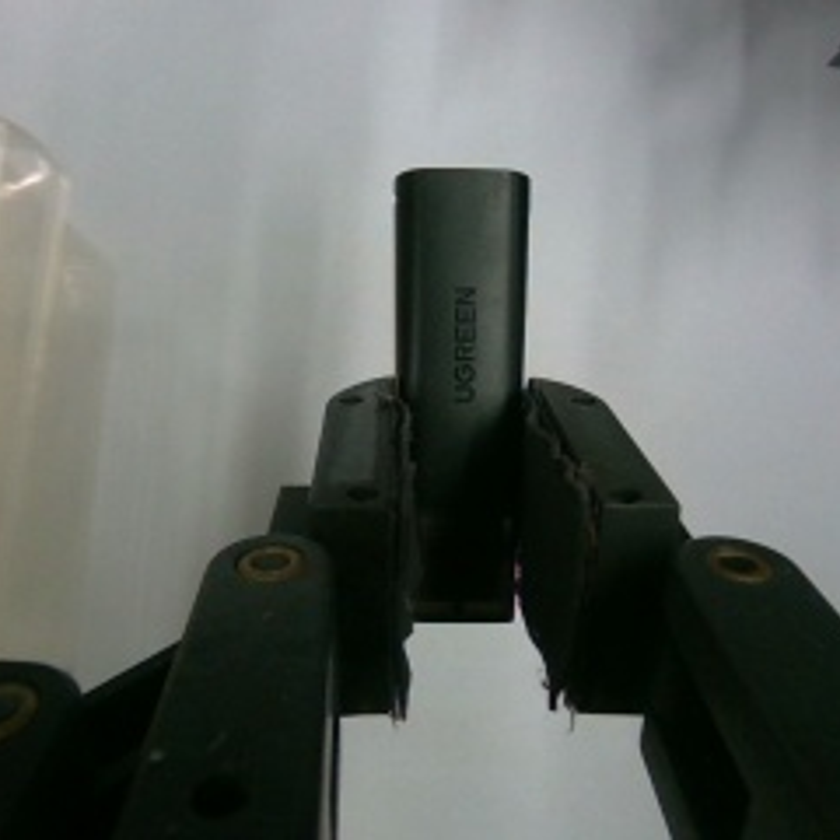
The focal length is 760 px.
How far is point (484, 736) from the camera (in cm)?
21.8
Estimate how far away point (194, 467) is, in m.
0.23
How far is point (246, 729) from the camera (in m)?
0.05
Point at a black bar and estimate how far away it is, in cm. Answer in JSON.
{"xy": [463, 204], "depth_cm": 8.7}
